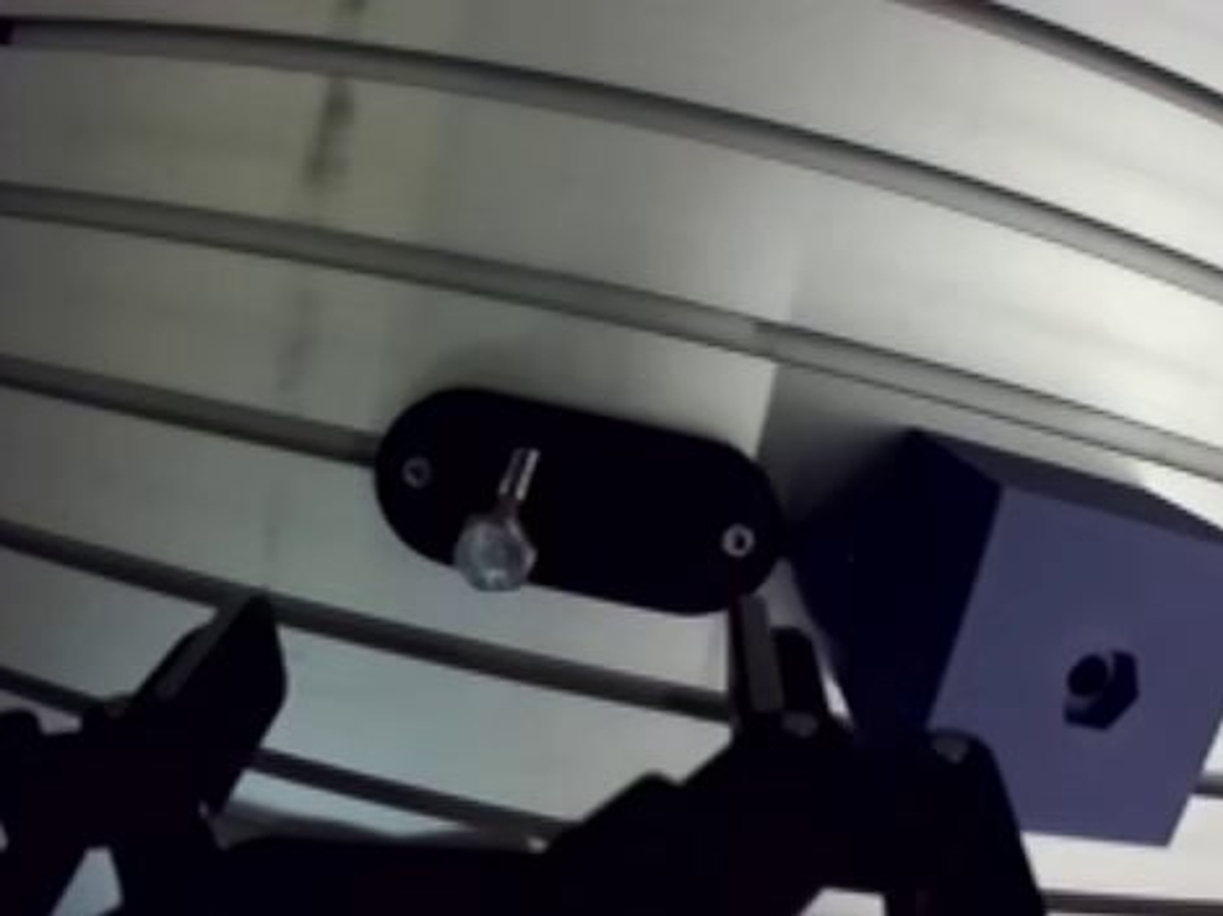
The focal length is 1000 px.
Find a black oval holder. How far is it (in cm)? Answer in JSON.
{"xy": [654, 524], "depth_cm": 24.5}
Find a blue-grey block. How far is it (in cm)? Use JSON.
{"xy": [1036, 607], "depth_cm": 19.4}
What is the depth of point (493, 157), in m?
0.236
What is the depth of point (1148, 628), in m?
0.196
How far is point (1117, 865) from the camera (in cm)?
29.2
